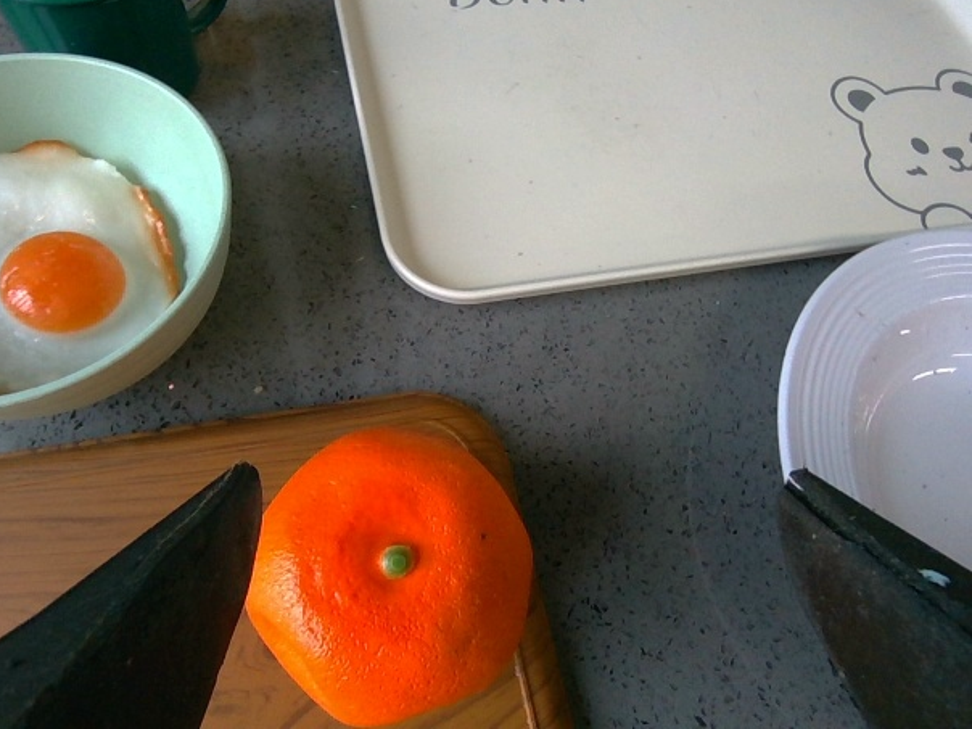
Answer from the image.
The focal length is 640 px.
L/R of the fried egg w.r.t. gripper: left
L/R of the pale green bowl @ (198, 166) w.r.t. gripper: left
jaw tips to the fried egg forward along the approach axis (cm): 12.3
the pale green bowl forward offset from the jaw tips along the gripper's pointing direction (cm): 14.8
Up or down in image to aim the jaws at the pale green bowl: up
